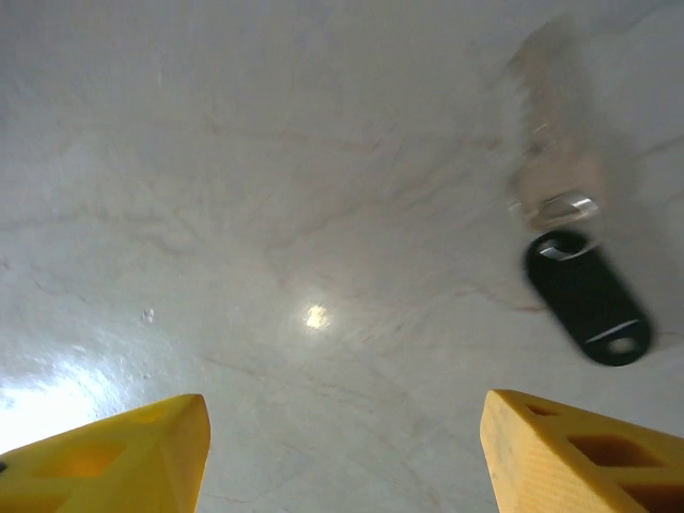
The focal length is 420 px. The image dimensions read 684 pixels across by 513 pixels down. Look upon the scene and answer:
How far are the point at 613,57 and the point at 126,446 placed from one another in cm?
14.2

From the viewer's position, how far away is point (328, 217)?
148mm

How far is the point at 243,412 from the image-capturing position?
7.44 inches

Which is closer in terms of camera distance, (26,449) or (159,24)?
(26,449)

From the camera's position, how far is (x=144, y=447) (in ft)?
0.227

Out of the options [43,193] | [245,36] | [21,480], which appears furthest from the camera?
[43,193]

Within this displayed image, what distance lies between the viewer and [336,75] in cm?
13.2

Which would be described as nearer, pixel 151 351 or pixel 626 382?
pixel 626 382

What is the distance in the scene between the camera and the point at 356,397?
16.6cm

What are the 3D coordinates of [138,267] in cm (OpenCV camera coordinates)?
(-8.7, 0.4, 18.4)

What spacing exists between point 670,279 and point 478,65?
0.271ft

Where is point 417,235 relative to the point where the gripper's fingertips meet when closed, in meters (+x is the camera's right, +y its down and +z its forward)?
(0.025, -0.042, 0.047)

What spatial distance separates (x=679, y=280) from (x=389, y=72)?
104mm

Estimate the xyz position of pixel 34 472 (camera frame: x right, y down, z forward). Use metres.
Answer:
(-0.046, 0.032, 0.063)

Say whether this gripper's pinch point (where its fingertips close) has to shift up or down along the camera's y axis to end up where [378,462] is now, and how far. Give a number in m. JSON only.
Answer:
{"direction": "down", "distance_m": 0.049}

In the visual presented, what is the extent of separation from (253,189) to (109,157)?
0.067 meters

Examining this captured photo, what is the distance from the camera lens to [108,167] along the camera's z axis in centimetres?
17.3

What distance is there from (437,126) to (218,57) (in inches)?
3.09

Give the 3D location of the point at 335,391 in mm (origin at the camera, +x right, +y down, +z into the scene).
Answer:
(-1, 54, 169)

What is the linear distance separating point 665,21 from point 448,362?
0.114 metres

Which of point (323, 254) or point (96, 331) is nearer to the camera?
point (323, 254)

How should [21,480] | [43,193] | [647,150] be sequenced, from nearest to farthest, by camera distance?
[21,480], [647,150], [43,193]

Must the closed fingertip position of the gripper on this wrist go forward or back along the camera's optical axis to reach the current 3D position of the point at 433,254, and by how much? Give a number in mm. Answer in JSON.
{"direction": "forward", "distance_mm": 47}

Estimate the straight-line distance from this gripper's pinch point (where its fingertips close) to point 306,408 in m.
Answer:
0.090

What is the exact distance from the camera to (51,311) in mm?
212

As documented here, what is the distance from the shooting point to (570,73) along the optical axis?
0.113 m

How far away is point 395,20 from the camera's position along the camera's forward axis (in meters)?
0.122
